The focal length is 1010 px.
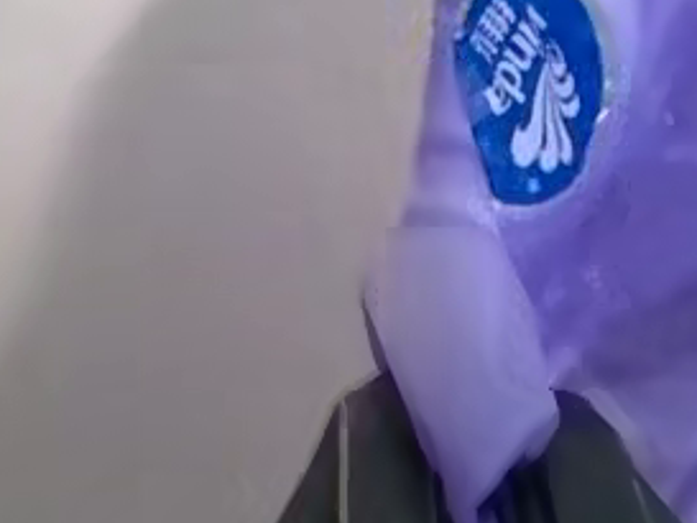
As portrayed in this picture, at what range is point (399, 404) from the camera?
7.3cm

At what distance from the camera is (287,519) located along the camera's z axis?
0.066 meters

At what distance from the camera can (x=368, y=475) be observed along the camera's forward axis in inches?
2.64

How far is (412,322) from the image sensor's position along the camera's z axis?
0.075 meters

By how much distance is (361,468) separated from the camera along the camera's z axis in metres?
0.068

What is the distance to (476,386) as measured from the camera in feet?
0.234

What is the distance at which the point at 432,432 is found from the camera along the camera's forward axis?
0.071 metres

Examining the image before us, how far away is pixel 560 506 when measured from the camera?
0.218 feet
